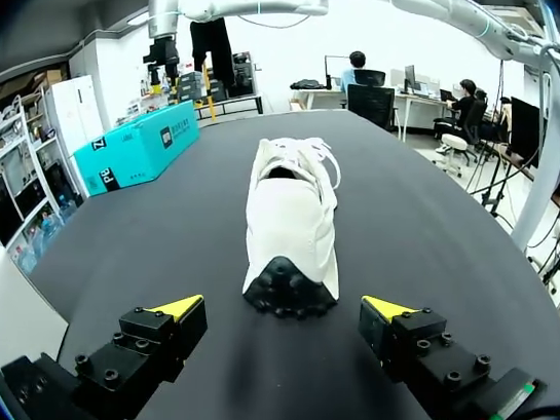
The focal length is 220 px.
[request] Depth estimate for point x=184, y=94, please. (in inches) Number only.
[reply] 95.5
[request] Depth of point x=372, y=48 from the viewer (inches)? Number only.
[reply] 95.3
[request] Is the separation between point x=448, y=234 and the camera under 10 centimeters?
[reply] No.
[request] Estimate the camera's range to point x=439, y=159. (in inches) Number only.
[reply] 86.4
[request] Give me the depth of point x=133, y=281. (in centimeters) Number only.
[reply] 22.2
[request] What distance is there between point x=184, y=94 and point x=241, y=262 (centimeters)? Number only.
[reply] 298.9
